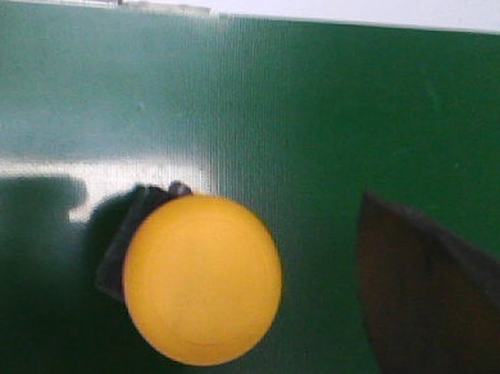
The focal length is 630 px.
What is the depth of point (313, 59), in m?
0.236
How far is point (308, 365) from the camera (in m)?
0.221
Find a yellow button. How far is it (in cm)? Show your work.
Pixel: (201, 268)
Edges: (202, 195), (202, 365)
Size in pixels = 365 − 195 = 170 px
True size ≈ 3.7 cm
Distance from the camera = focal length × true size / size in pixels = 630 × 3.7 / 170 = 13.7 cm
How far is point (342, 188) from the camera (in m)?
0.232
